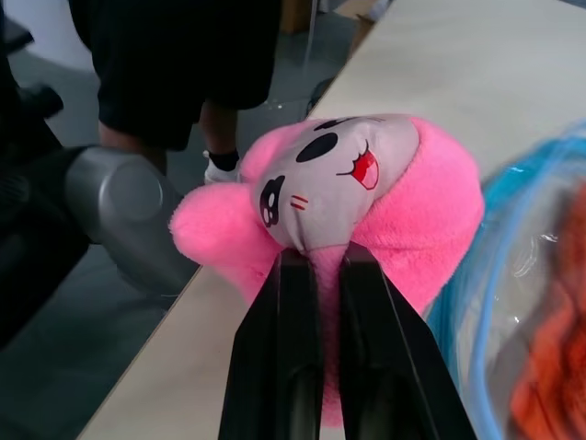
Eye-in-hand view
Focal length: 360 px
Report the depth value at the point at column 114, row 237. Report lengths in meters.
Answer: 0.351 m
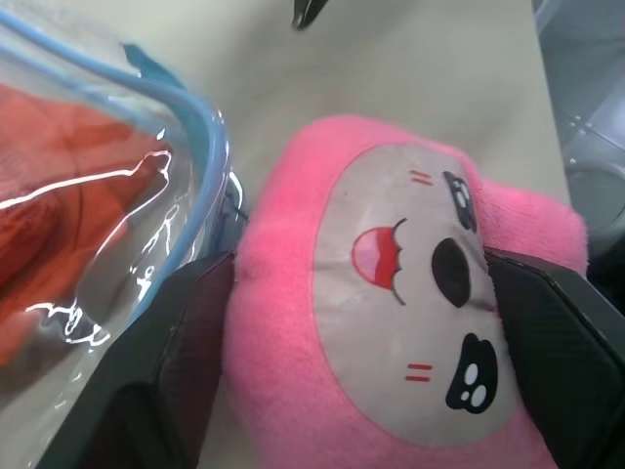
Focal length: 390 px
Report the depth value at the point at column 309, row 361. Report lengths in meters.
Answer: 0.068 m
